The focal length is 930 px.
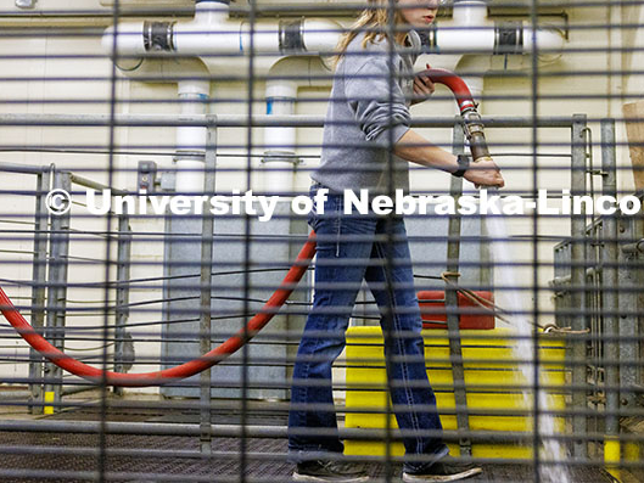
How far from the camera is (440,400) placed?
356cm

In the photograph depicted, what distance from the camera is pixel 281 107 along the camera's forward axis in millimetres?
6185

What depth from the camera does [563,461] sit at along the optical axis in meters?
1.33

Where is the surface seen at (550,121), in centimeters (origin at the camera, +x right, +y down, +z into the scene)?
(56, -30, 224)

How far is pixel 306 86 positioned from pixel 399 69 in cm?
442

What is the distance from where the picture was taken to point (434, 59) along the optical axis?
20.5ft

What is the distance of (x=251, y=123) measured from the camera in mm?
1361

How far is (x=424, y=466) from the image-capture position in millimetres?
2695

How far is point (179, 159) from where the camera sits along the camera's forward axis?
249 inches

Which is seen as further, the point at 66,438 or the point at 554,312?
the point at 66,438

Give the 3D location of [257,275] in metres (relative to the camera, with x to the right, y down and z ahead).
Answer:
(-0.36, 0.19, 5.17)

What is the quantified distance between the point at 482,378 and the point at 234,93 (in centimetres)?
352

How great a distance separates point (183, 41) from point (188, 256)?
139 cm

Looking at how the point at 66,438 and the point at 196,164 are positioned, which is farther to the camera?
the point at 196,164

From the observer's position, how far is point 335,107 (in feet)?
8.66

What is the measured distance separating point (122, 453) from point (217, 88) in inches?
204

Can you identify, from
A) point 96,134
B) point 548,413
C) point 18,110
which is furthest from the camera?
point 18,110

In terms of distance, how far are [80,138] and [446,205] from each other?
3.07 m

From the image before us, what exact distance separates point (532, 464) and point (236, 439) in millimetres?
2716

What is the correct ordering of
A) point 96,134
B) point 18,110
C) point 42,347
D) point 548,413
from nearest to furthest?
1. point 548,413
2. point 42,347
3. point 96,134
4. point 18,110

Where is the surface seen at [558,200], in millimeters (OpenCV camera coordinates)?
(1410, -247, 5477)

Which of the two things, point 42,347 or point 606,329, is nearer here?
point 42,347

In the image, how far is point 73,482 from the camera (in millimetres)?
2874
